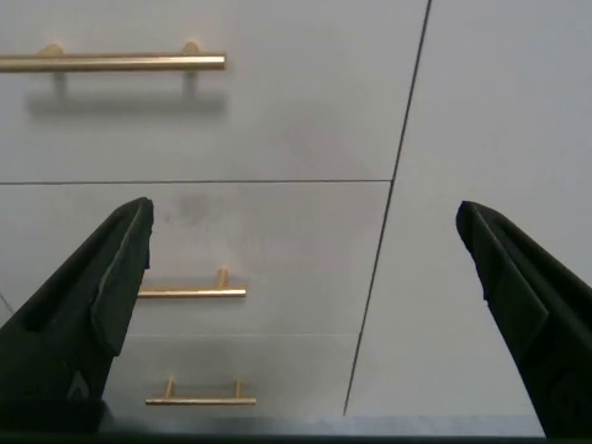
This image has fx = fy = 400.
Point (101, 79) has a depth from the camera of 11.6 inches.
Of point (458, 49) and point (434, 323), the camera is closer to point (458, 49).
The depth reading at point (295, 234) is 16.8 inches.
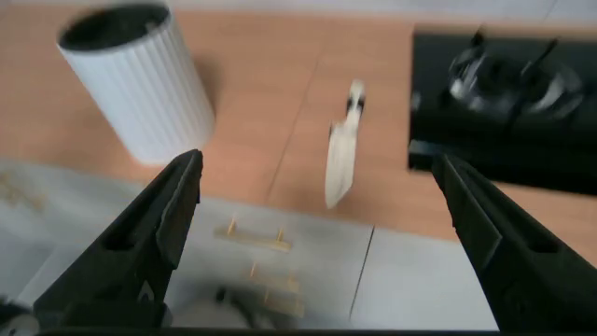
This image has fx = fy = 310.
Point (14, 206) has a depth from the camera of 36.9 inches.
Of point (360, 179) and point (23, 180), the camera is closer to point (360, 179).
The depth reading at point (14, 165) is 24.3 inches.
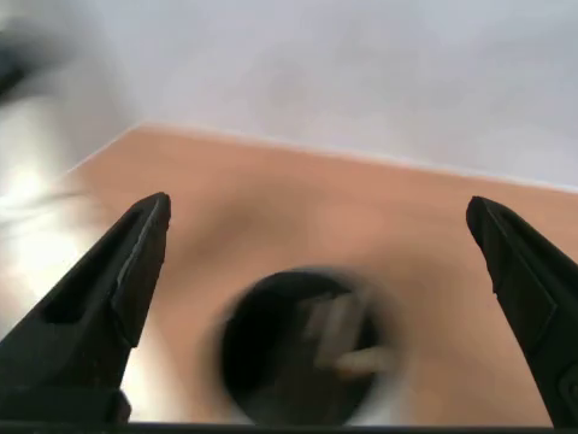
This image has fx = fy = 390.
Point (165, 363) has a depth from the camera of 21.6 inches.
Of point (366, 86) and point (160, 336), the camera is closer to point (160, 336).
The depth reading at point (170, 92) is 38.5 inches.
